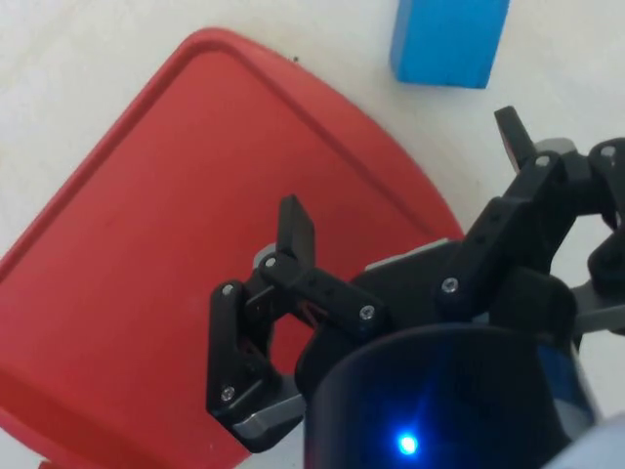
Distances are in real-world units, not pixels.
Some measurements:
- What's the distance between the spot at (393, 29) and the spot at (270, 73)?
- 0.077 metres
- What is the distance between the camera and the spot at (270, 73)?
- 0.339 metres
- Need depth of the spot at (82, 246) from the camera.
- 0.426 metres
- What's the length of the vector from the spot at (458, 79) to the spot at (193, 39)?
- 0.149 metres
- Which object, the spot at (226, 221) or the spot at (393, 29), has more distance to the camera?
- the spot at (226, 221)
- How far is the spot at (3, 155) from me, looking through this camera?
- 0.392 metres
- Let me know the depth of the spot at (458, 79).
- 0.315 metres
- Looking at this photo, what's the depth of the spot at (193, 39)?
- 0.338 metres
